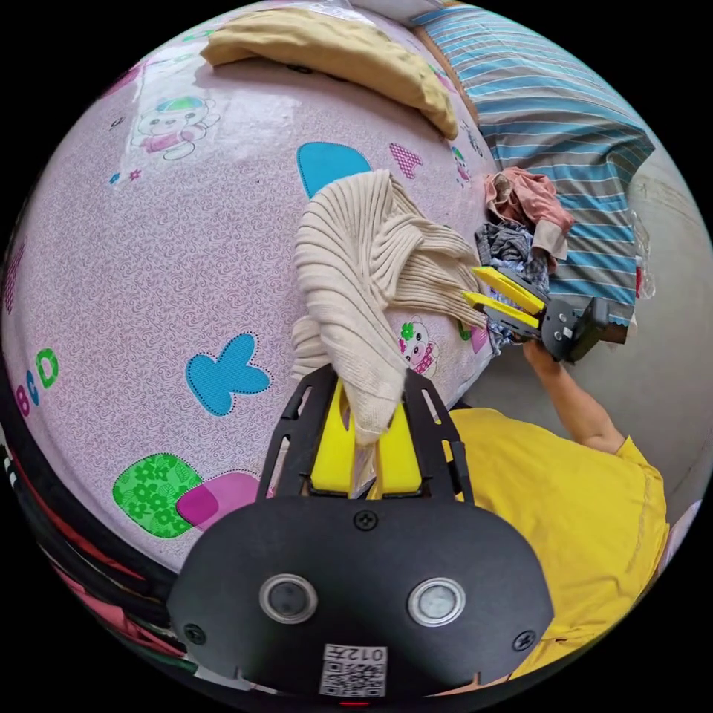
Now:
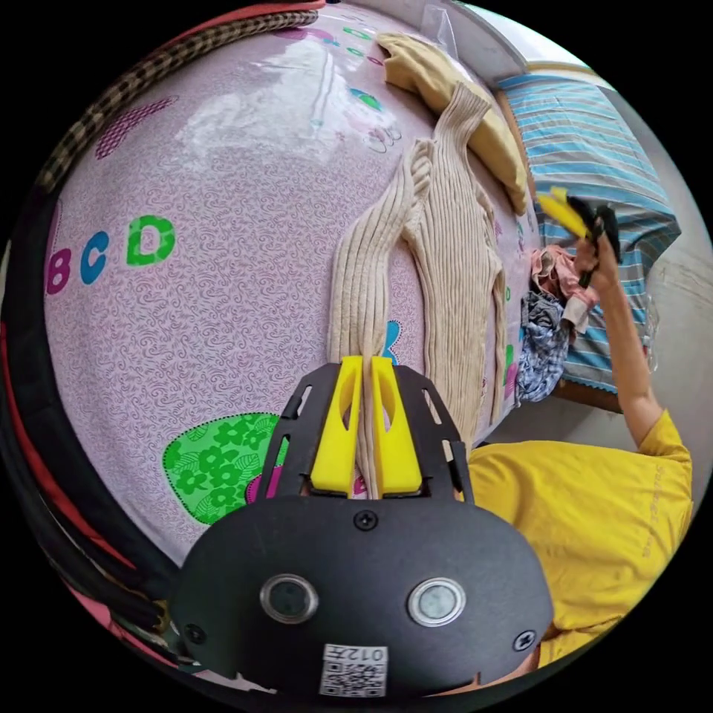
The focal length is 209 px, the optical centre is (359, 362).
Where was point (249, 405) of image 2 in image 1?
[144, 450]
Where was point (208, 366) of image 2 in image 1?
[108, 431]
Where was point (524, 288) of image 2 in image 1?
[478, 221]
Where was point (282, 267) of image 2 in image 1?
[117, 338]
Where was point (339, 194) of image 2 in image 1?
[141, 237]
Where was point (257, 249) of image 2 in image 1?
[97, 334]
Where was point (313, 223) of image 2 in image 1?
[125, 285]
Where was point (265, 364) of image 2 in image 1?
[138, 417]
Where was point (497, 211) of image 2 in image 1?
[409, 139]
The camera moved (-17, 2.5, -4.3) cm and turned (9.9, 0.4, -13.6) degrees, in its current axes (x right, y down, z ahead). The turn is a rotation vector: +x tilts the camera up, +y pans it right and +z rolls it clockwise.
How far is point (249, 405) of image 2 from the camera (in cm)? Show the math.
Same point in image 1: (144, 450)
Lens distortion: too large to triangulate
Depth ≈ 17.8 cm
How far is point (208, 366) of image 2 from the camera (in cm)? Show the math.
Same point in image 1: (108, 431)
Lens distortion: too large to triangulate
Depth ≈ 15.0 cm
